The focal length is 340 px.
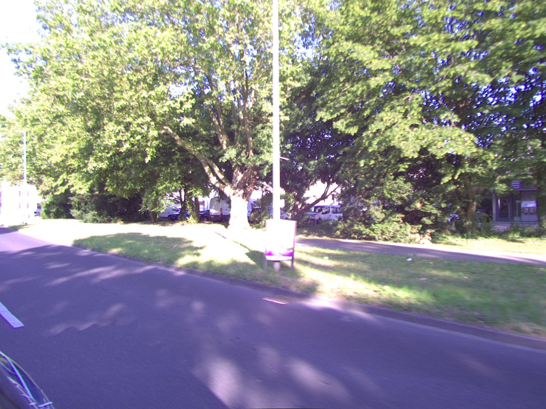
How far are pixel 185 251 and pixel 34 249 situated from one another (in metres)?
6.57

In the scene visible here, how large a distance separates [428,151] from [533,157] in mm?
4494

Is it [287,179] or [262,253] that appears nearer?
[262,253]

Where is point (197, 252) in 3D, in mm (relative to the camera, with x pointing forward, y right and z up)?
(10075, -2186, -1356)

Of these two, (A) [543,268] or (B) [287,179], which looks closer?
(A) [543,268]

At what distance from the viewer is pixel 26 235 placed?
2004 cm

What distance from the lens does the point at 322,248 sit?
1047 centimetres

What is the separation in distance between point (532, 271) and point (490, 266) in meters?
0.82

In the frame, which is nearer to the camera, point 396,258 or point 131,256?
point 396,258

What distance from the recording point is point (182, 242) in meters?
12.7

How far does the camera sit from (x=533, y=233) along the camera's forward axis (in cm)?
1451

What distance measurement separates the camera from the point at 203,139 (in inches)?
1096

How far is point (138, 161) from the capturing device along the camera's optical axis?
93.5ft

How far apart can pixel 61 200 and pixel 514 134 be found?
60.7m

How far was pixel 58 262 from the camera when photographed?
9606mm

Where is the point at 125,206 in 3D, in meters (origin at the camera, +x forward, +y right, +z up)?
(37.82, -16.01, -0.18)

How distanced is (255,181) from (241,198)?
1.47 m

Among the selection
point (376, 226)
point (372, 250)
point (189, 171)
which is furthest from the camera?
point (189, 171)

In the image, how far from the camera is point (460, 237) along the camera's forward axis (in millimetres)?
14904

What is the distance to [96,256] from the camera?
36.1 feet

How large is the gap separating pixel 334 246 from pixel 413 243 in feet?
11.1

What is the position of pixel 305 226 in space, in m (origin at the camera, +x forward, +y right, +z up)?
(22.56, 2.20, -1.45)

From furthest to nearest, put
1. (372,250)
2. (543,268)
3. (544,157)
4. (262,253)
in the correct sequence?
(544,157)
(372,250)
(262,253)
(543,268)
